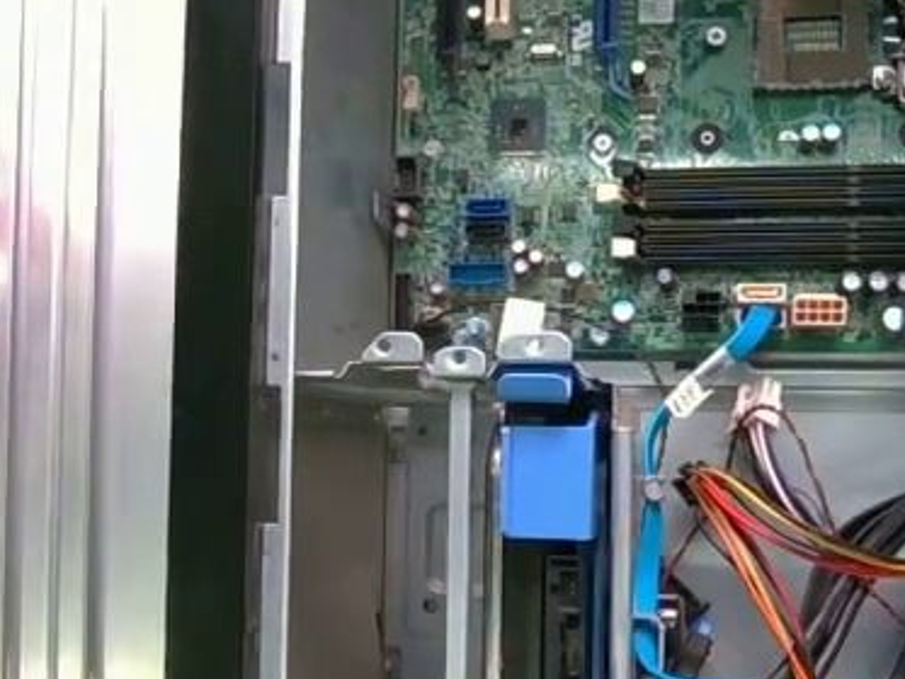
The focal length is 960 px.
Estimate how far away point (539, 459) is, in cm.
22.4
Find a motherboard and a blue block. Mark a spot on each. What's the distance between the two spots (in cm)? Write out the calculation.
Motherboard: at (661, 122), depth ~ 36.6 cm
Blue block: at (549, 461), depth ~ 22.4 cm
Difference across the image ~ 13.1 cm
Depth difference = 36.6 - 22.4 = 14.2 cm
Distance = sqrt(difference across the image**2 + depth difference**2) = sqrt(13.1**2 + 14.2**2) = 19.3 cm
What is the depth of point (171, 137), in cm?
41.5
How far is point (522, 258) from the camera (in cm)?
36.5
